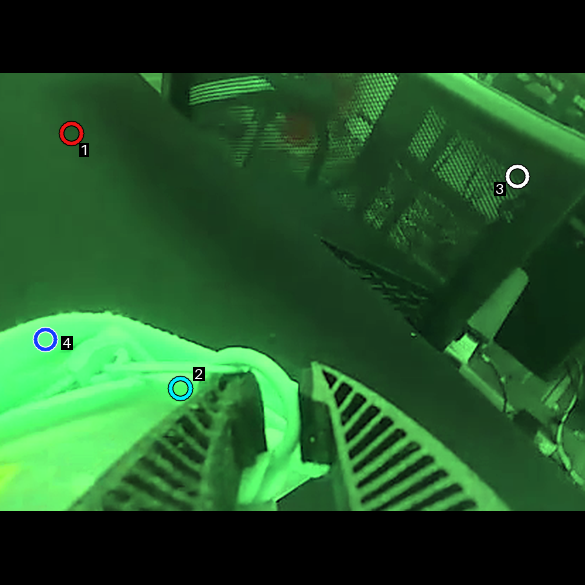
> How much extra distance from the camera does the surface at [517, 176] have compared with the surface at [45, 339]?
The gap is 17.7 inches.
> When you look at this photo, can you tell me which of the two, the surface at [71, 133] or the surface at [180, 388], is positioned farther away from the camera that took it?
The surface at [71, 133] is further away.
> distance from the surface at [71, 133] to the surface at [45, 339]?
Roughly 18.7 inches.
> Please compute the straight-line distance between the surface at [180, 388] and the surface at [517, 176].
Around 20.0 inches, point to point.
